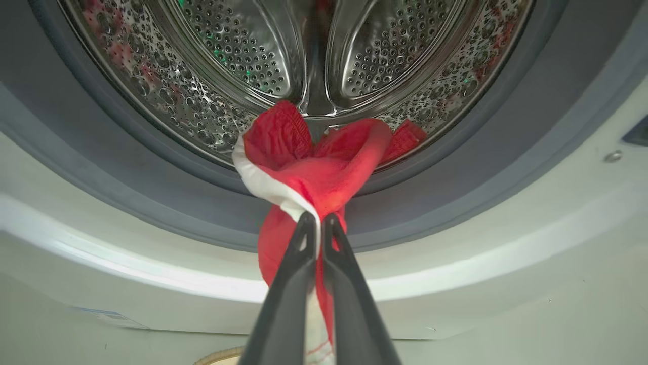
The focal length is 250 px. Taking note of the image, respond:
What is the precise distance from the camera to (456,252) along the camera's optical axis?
0.565ft

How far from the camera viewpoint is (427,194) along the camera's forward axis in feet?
0.583

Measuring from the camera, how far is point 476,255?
0.558ft

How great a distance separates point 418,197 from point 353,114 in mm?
320

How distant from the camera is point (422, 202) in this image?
176 millimetres

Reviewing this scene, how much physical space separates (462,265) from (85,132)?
26.1cm

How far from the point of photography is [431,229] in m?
0.169

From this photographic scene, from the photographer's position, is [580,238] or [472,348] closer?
[580,238]

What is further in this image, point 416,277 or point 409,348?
point 409,348

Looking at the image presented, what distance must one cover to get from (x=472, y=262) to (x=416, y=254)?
0.123ft

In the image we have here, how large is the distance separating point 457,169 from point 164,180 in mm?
209

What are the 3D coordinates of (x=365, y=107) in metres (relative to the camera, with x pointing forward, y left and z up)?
(0.461, -0.076, 0.161)

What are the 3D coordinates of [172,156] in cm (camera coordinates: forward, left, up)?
(19.9, 12.4, 3.0)

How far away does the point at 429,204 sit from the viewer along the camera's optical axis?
0.171 m

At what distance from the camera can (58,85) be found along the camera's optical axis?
0.133 metres

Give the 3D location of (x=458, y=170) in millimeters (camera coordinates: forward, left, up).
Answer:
(166, -91, 16)

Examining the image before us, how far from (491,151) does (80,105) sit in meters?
0.255

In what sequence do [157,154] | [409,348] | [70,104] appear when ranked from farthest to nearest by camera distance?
[409,348] → [157,154] → [70,104]

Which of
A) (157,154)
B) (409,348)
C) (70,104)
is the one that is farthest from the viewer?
(409,348)

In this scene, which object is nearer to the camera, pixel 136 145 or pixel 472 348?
pixel 136 145

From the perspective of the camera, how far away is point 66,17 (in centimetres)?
13.9

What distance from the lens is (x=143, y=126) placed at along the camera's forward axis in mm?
186

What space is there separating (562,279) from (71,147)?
1.117ft
